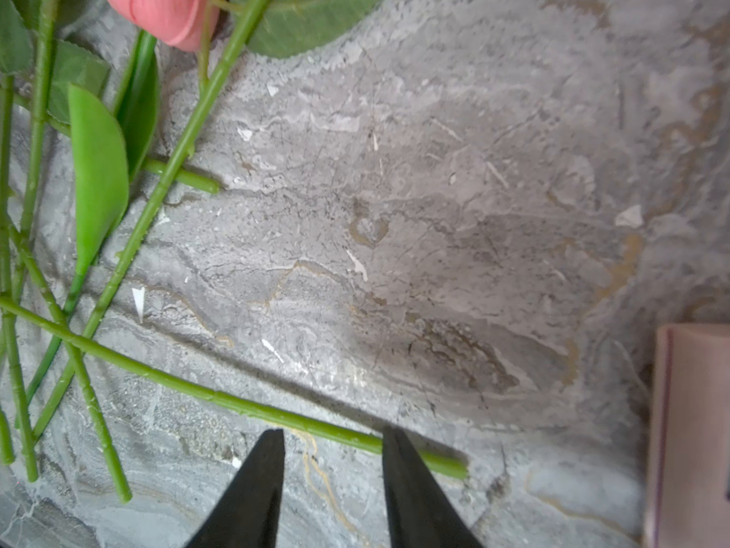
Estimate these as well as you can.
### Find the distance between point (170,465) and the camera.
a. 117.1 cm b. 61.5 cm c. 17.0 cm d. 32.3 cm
c

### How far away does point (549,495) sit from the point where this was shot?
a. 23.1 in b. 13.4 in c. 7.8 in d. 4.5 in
d

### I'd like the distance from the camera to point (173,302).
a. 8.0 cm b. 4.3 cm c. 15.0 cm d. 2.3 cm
c

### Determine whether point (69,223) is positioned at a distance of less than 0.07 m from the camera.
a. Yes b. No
b

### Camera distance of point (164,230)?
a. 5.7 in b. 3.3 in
a

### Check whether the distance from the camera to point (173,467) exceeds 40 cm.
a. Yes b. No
b

